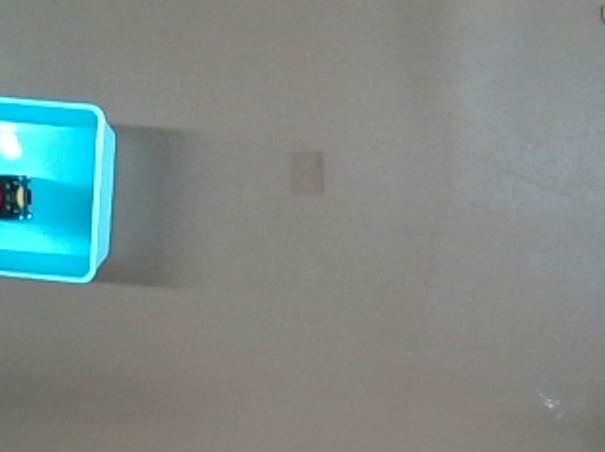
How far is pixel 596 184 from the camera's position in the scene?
0.546m

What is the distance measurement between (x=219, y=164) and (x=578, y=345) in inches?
11.43

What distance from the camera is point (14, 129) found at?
1.730ft

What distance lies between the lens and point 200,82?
533 mm

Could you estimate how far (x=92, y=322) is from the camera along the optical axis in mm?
535

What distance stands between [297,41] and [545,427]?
1.084ft

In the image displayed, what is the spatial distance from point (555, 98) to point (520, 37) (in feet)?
0.158

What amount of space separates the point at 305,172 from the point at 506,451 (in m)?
0.253

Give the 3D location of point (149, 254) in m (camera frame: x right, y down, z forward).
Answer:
(-0.109, 0.021, 0.535)

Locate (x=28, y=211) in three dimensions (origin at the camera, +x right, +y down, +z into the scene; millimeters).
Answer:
(-186, -10, 509)

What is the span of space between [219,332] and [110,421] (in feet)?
0.344

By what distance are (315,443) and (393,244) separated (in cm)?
15.6

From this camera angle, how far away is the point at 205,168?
535mm

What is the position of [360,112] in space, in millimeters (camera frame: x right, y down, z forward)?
(39, -78, 538)

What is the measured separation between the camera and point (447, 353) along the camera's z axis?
1.793ft

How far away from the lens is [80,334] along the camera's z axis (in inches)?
21.07

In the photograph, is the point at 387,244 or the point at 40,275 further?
the point at 387,244

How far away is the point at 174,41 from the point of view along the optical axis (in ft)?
1.744

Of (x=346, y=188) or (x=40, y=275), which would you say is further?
(x=346, y=188)

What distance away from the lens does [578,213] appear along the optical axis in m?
0.547
